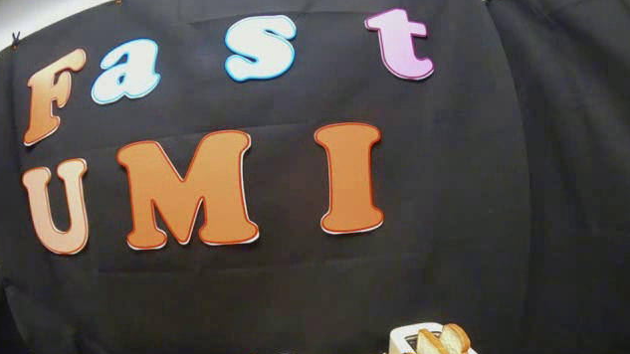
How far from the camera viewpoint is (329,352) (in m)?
0.811

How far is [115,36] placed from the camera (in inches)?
31.95

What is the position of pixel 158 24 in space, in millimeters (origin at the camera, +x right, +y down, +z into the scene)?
(-499, -580, 830)

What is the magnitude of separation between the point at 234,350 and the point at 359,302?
41.1 centimetres

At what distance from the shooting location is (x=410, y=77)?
0.901 m

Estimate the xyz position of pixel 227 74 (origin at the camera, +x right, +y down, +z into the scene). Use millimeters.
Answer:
(-245, -336, 838)

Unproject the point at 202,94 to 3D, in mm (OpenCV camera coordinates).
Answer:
(-310, -266, 824)

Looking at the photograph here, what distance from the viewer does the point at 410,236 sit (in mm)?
863

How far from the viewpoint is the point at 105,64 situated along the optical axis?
799 millimetres

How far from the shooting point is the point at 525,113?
35.33 inches

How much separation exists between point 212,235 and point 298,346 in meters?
0.444

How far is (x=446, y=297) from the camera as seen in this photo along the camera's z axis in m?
0.853

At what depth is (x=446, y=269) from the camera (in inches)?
33.92

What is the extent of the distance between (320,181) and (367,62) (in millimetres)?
432

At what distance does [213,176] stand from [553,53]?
112.6cm

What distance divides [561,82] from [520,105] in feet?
0.681

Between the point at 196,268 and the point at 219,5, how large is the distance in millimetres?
918

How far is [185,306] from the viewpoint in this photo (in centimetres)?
78.0
